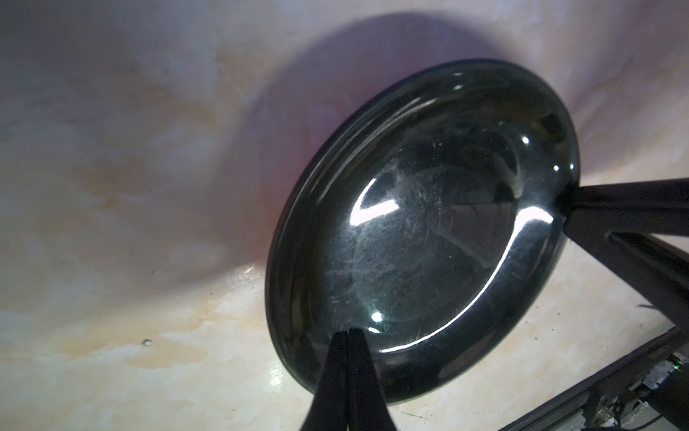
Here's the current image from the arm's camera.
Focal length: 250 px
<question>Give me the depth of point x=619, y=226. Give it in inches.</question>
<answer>Depth: 4 inches.</answer>
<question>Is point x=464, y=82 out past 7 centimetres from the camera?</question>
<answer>yes</answer>
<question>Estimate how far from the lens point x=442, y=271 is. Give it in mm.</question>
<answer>Looks like 124 millimetres.</answer>
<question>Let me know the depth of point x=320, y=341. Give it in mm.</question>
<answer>I'd say 108 millimetres.</answer>
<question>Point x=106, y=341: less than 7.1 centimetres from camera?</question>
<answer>no</answer>
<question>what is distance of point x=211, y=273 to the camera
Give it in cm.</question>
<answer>About 10 centimetres.</answer>
